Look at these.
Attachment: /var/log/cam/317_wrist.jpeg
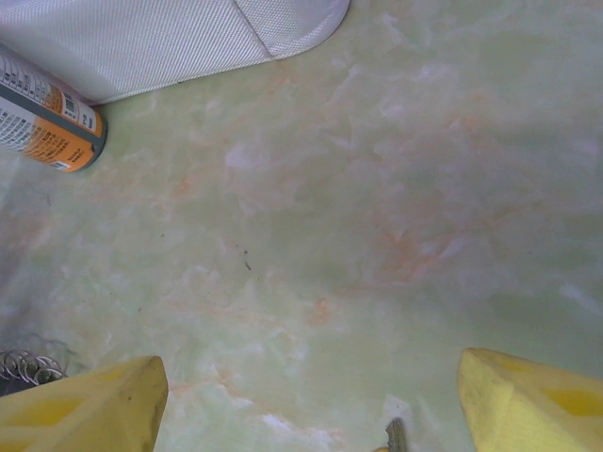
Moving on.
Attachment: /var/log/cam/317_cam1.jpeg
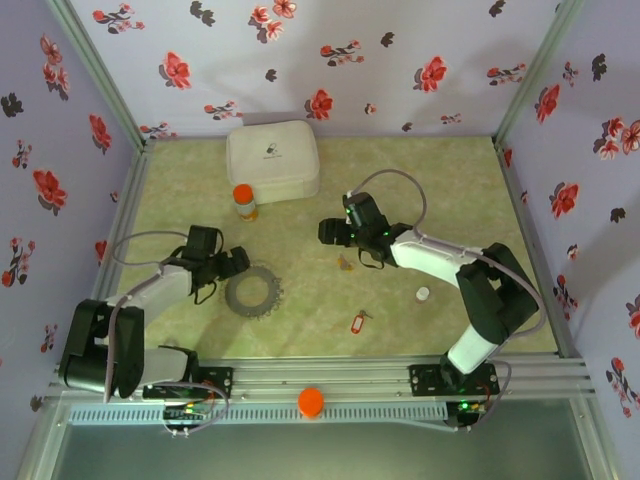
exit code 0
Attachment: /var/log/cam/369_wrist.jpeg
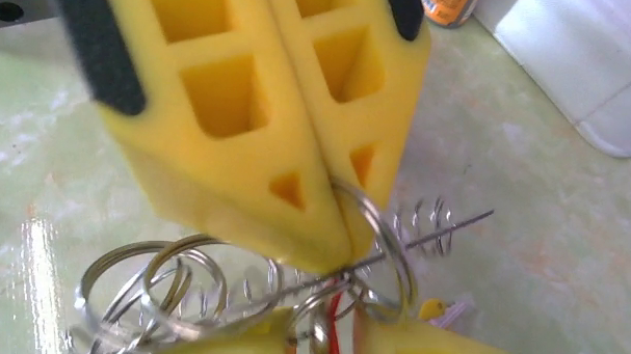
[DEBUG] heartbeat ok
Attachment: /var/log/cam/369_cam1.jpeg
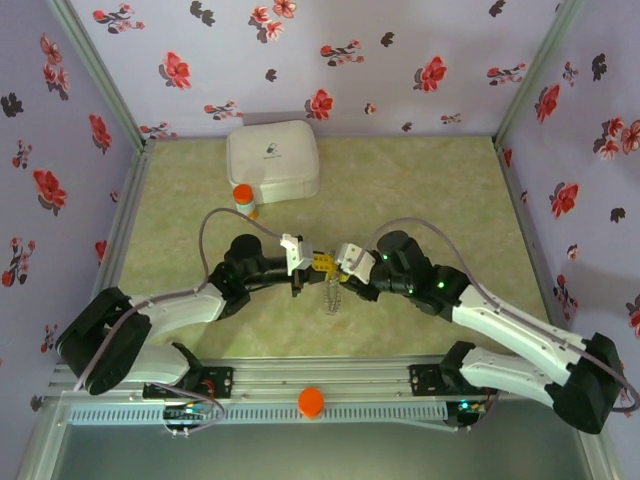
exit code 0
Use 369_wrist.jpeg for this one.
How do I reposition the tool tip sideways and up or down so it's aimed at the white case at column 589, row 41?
221 mm right / 28 mm up
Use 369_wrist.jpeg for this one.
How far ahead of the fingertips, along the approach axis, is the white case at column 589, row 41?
roughly 271 mm
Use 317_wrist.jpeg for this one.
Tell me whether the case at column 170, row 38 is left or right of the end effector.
left
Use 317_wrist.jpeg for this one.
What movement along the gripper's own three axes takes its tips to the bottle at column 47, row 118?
169 mm left / 37 mm up / 175 mm forward
